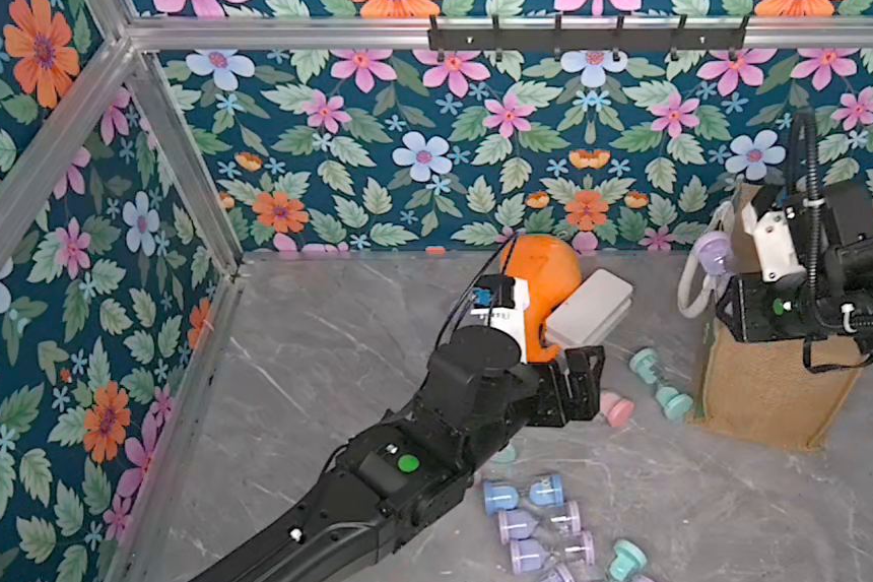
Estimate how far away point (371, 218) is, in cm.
120.9
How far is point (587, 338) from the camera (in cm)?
106.7
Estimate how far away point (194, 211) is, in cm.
115.7
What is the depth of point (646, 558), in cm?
87.6
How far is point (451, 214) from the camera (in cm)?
120.5
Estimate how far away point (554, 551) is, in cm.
89.6
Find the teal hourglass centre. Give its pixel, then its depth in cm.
(628, 558), 88.3 cm
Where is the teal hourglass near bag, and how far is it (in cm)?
(644, 361), 105.0 cm
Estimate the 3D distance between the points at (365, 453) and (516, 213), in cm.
71.2
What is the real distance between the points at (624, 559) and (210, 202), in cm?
82.1
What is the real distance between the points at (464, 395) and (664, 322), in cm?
63.6
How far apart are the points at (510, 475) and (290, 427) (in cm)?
31.5
